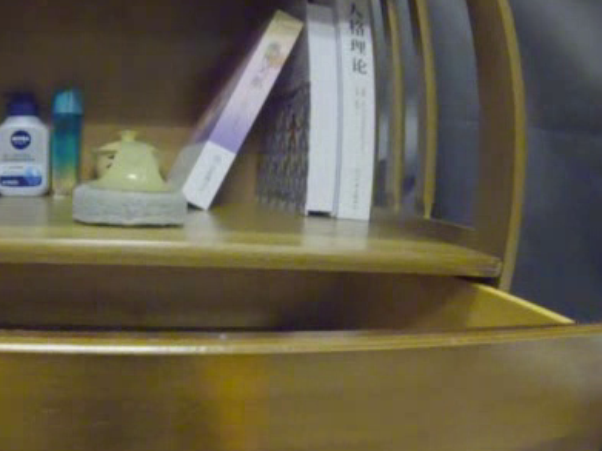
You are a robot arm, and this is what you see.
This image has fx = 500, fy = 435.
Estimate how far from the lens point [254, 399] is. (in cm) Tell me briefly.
The distance from the camera to point [254, 399] is 12.9 centimeters.
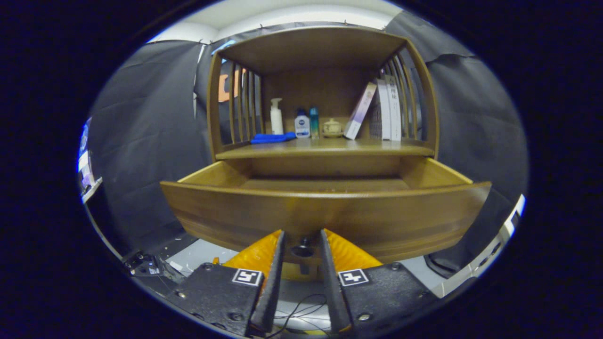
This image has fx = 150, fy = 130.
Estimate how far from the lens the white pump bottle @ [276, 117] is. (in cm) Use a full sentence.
The distance from the camera to the white pump bottle @ [276, 117] is 54.6 centimeters.
